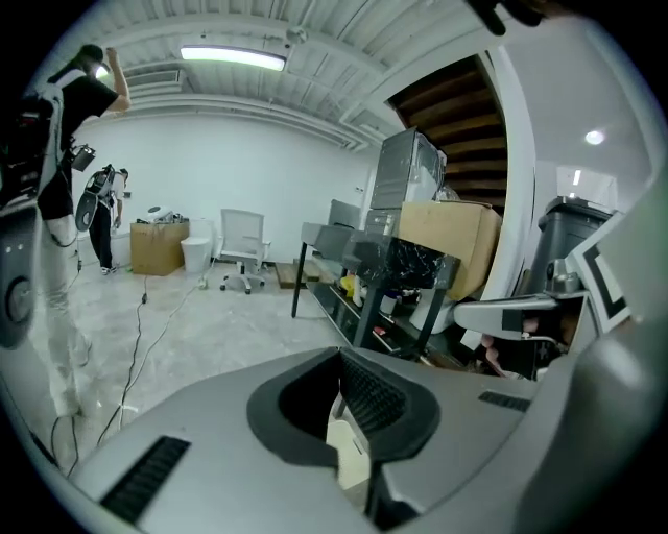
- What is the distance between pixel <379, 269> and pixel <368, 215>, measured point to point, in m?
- Around 1.5 metres, point to point.
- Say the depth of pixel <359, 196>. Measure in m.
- Estimated at 3.2 metres.
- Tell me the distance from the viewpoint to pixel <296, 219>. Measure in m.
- 2.8 metres.
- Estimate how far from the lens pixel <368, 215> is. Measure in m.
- 1.7 metres, roughly.
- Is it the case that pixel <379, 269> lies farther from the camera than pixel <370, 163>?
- No
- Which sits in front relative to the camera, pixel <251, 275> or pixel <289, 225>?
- Pixel <251, 275>, I think.
